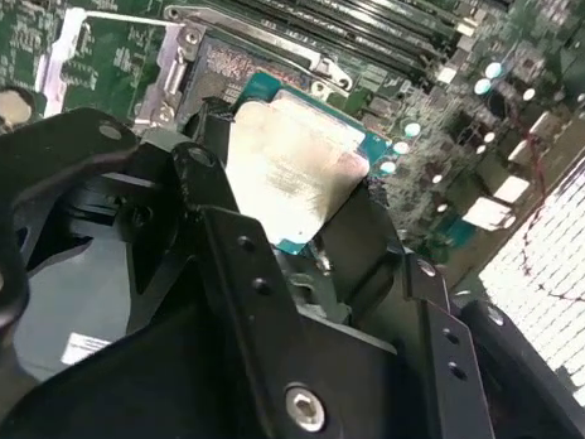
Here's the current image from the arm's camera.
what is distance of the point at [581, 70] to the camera 0.259 m.
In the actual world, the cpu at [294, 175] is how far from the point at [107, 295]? 0.147 m.
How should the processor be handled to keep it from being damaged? Hold it gently by its edges and avoid touching the contacts on its underside.
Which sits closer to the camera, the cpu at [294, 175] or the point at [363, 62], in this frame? The cpu at [294, 175].
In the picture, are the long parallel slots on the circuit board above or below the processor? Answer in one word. Above
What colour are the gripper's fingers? The gripper's fingers are black.
